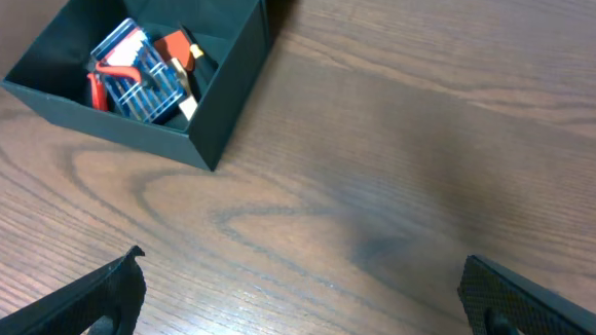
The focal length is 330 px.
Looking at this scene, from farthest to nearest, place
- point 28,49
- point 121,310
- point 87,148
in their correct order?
point 87,148 → point 28,49 → point 121,310

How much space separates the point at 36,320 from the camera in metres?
0.062

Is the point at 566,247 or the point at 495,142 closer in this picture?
the point at 566,247

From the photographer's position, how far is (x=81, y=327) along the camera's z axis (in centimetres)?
7.3

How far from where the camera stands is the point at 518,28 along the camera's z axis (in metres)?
0.436

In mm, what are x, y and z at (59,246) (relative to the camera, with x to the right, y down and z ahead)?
(-231, 76, 321)

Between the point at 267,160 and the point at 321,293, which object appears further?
the point at 267,160

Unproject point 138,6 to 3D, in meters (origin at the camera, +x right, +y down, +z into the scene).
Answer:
(-0.203, -0.205, 0.418)

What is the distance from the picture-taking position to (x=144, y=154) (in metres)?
0.361

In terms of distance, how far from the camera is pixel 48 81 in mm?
352

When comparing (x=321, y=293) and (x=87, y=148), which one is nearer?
(x=321, y=293)

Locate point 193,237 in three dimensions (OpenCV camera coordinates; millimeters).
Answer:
(-101, 68, 323)

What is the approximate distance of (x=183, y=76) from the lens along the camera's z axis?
14.86 inches

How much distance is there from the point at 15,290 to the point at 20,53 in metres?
0.303

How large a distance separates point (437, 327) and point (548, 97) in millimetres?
299

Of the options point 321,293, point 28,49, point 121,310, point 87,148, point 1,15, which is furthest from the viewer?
point 1,15

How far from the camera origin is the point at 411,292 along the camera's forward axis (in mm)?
299

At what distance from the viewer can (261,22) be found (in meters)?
0.373

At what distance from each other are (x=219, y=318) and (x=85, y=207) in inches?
7.01

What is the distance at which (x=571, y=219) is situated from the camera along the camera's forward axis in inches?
12.79

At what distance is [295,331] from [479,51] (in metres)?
0.393

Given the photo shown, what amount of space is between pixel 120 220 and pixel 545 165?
0.442m

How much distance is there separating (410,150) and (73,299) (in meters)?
0.338
